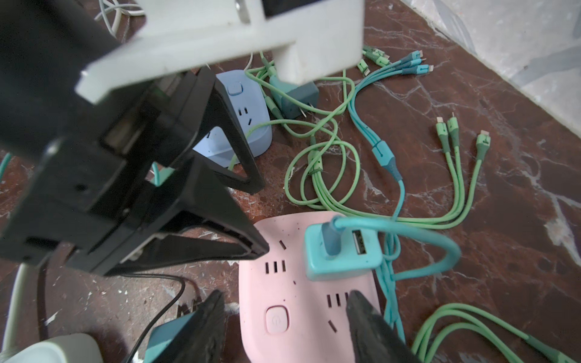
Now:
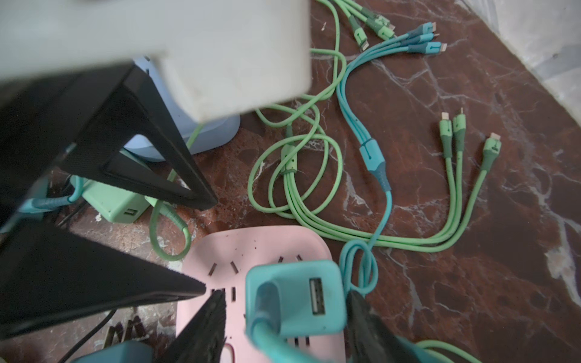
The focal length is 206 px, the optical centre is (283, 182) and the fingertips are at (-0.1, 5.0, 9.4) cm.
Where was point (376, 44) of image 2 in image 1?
[375, 70]
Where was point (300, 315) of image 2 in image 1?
[348, 254]
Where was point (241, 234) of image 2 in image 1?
[286, 217]
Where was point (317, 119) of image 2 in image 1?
[335, 128]
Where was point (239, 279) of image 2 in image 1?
[288, 252]
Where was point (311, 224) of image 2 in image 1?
[339, 211]
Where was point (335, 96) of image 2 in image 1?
[347, 111]
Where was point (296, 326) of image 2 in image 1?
[345, 262]
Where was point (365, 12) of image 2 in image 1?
[363, 47]
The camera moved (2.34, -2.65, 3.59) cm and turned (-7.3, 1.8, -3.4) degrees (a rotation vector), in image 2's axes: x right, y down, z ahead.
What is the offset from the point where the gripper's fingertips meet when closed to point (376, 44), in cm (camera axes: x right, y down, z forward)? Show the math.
Same point in image 1: (375, 70)
Lens distortion: small
Corrected for the turn = (375, 70) rotated by (7.3, -1.8, 3.4) degrees = (382, 41)
Shift in x = 382 - 376 = 6 px, too small to triangulate
Estimated depth ≈ 20.4 cm
Right of the camera ≈ 9.3 cm
Down from the camera ≈ -12.8 cm
From the fingertips = (right, down, depth) - fingertips = (9.3, -12.8, 20.4) - (-0.1, 5.0, 9.4) = (9.4, -17.8, 11.0) cm
Between the fingers? no
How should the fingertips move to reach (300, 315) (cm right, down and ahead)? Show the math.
Same point in image 1: (348, 254)
Lens distortion: small
Corrected for the turn = (348, 254) rotated by (7.3, -1.8, 3.4) degrees = (335, 228)
Shift in y = 228 - 315 = -87 px
Pixels from centre = 228 - 182 = 46 px
Depth = (focal length * move down - pixels from centre * move ahead) / shift = (206 * (-2.65) - 46 * 3.59) / (-87) = (-545.9 - 165.14) / (-87) = -711.04 / (-87) = 8.2 cm
Right of the camera ≈ 0.7 cm
Down from the camera ≈ 5.0 cm
From the fingertips = (right, down, depth) - fingertips = (0.7, 5.0, 8.2) - (-0.1, 5.0, 9.4) = (0.8, 0.0, -1.2) cm
Between the fingers? yes
